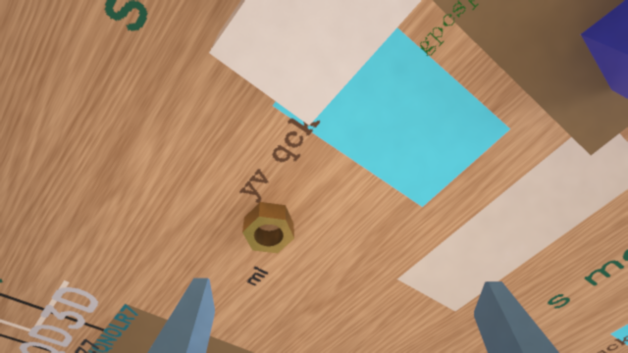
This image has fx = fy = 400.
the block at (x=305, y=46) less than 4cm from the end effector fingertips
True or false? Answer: false
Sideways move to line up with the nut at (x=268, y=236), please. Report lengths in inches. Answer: left: 1.4in
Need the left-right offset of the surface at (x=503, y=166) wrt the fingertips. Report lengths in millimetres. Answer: right: 100mm
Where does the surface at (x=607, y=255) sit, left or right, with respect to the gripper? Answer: right
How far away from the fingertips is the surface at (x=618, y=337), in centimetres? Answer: around 35.2cm
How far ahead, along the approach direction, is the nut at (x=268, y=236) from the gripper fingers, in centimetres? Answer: around 11.3cm
